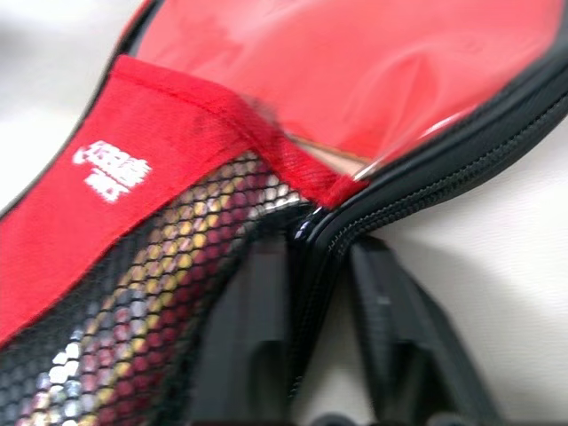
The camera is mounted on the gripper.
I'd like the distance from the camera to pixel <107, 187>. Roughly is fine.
4 inches
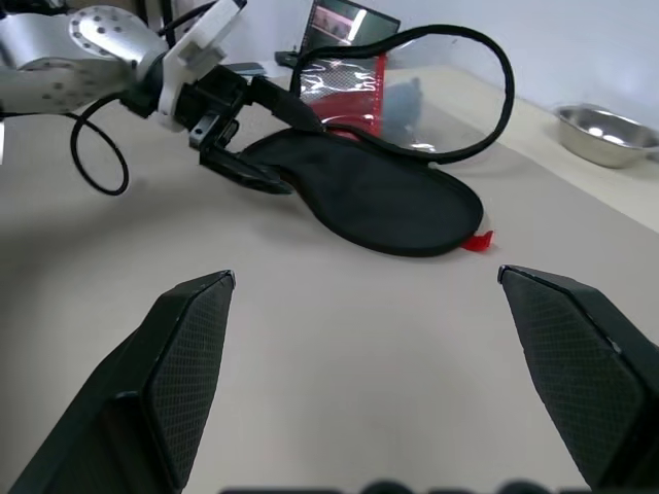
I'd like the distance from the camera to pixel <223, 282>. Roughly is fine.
4 inches
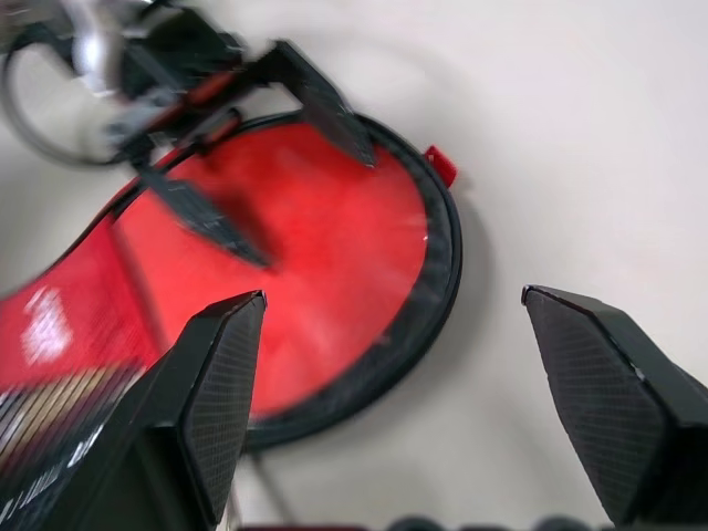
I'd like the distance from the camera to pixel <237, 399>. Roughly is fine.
3 inches
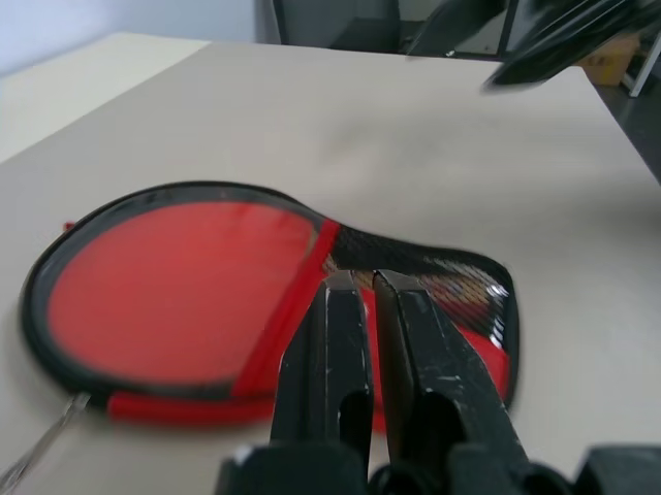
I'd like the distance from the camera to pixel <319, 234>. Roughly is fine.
10 inches
